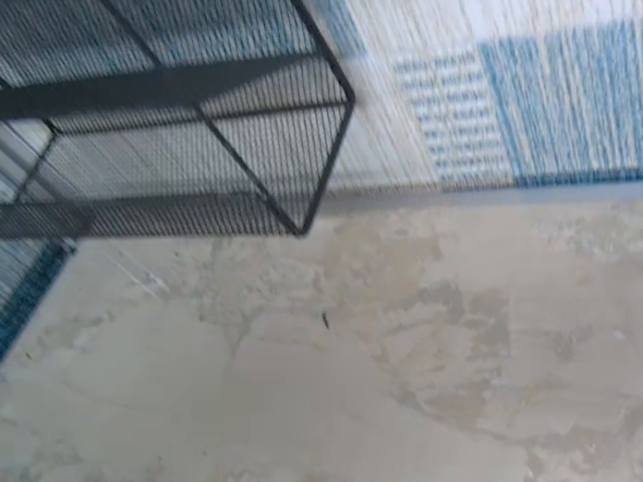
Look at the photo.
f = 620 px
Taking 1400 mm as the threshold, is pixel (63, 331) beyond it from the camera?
no
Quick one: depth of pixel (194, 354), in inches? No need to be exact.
21 in
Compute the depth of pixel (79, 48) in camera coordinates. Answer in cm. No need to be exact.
58 cm
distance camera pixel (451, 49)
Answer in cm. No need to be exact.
45 cm
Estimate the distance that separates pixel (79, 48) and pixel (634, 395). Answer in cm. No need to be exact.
49 cm
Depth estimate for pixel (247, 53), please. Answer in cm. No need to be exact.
51 cm
